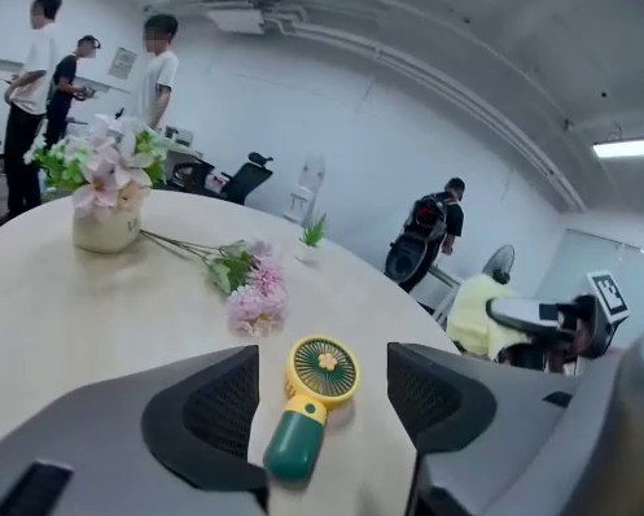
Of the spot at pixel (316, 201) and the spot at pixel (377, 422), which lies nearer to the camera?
the spot at pixel (377, 422)
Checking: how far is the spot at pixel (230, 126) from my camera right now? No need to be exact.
2.6 m
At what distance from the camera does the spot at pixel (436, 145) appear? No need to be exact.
2.4 m
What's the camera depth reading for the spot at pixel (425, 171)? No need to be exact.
2.5 m
